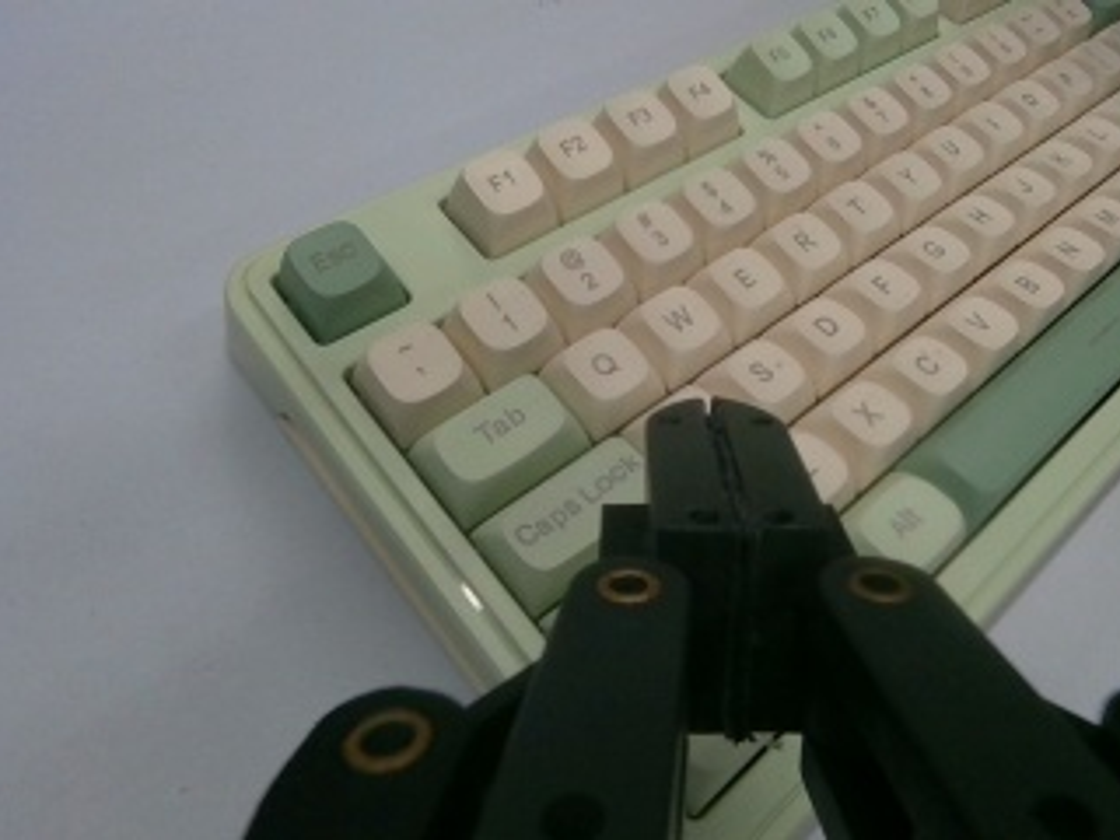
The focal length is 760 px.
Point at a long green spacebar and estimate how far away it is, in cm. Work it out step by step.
Pixel: (967, 463)
Edge pixels: (1018, 358), (1079, 420)
Apparent size = √((1079 - 1018)² + (420 - 358)²) = 87 px
Physical size ≈ 1.7 cm
Depth = focal length · physical size / apparent size = 760 · 1.7 / 87 = 14.9 cm
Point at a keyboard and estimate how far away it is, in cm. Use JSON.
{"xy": [932, 225], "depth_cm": 17.6}
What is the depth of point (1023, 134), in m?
0.198
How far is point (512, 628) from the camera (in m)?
0.119
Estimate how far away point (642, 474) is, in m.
0.131
